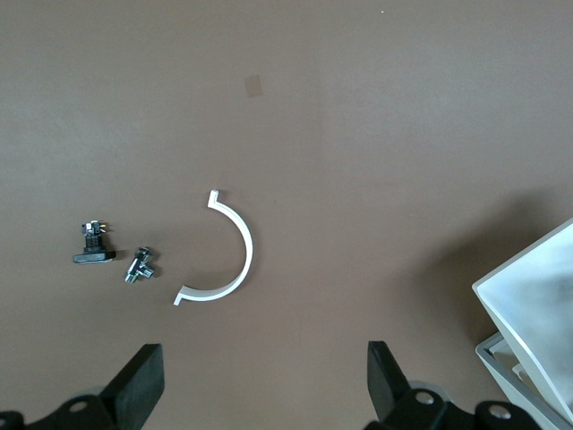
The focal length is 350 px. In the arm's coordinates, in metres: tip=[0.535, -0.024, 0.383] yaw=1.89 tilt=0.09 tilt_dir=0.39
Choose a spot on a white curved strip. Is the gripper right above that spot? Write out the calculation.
White curved strip: at (248, 253)
Going straight down, the gripper lands at: (281, 213)
Offset right in the image ≈ -0.054 m
Offset up in the image ≈ -0.063 m
Image right, in the arm's axes = (cos(yaw), sin(yaw)) = (cos(1.89), sin(1.89)) = (-0.314, 0.949)
Image up, in the arm's axes = (-sin(yaw), cos(yaw)) = (-0.949, -0.314)
Move = offset right * image right + offset up * image up = -0.054 * (-0.314, 0.949) + (-0.063) * (-0.949, -0.314) = (0.077, -0.031) m
New position = tip + move = (0.535, -0.024) + (0.077, -0.031) = (0.612, -0.055) m
Length of the move = sqrt(0.077^2 + (-0.031)^2) = 0.083 m
Lined up (within 0.02 m)? 0.083 >= 0.02, so no
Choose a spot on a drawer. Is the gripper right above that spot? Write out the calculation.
Drawer: at (537, 296)
Going straight down, the gripper lands at: (281, 213)
Offset right in the image ≈ 0.324 m
Offset up in the image ≈ -0.088 m
Image right, in the arm's axes = (cos(yaw), sin(yaw)) = (cos(1.89), sin(1.89)) = (-0.314, 0.949)
Image up, in the arm's axes = (-sin(yaw), cos(yaw)) = (-0.949, -0.314)
Move = offset right * image right + offset up * image up = 0.324 * (-0.314, 0.949) + (-0.088) * (-0.949, -0.314) = (-0.018, 0.335) m
New position = tip + move = (0.535, -0.024) + (-0.018, 0.335) = (0.517, 0.311) m
Length of the move = sqrt((-0.018)^2 + 0.335^2) = 0.335 m
Lined up (within 0.02 m)? 0.335 >= 0.02, so no
